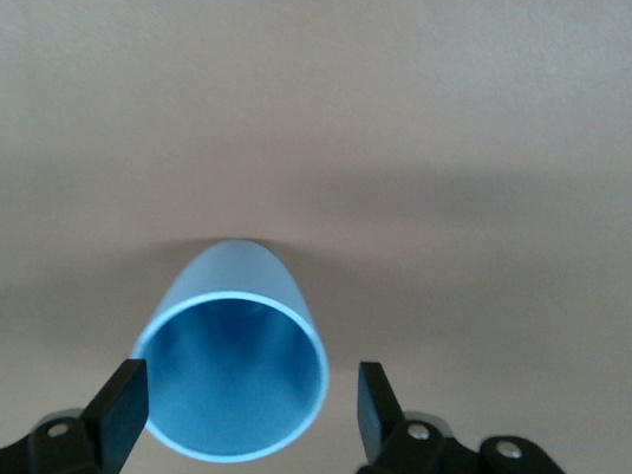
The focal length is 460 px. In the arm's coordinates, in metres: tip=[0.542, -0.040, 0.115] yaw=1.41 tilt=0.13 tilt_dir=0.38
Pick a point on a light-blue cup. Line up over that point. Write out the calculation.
Light-blue cup: at (232, 348)
Where the gripper would land: (253, 267)
Gap right in the image: about -0.014 m
Gap up in the image: about -0.041 m
Image right, in the arm's axes = (cos(yaw), sin(yaw)) = (cos(1.41), sin(1.41)) = (0.160, 0.987)
Image up, in the arm's axes = (-sin(yaw), cos(yaw)) = (-0.987, 0.160)
Move = gap right * image right + gap up * image up = -0.014 * (0.160, 0.987) + (-0.041) * (-0.987, 0.160) = (0.038, -0.020) m
New position = tip + move = (0.542, -0.040) + (0.038, -0.020) = (0.580, -0.060) m
Distance to move = sqrt(0.038^2 + (-0.020)^2) = 0.043 m
Lined up before the move (within 0.02 m)? 0.043 >= 0.02, so no
